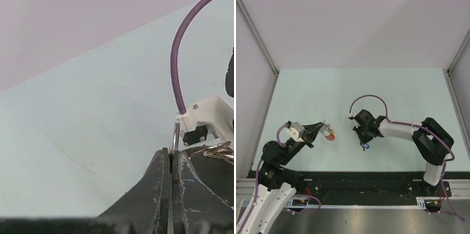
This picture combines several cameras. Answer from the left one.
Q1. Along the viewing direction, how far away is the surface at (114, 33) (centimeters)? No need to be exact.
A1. ~83 centimeters

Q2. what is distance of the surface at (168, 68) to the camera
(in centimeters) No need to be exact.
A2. ~70 centimeters

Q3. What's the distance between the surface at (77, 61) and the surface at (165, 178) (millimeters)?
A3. ~687 millimeters

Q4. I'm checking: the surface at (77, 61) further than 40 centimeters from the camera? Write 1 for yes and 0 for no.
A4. 1

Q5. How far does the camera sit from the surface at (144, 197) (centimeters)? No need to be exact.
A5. ~9 centimeters

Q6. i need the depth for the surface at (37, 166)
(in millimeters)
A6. ~552 millimeters

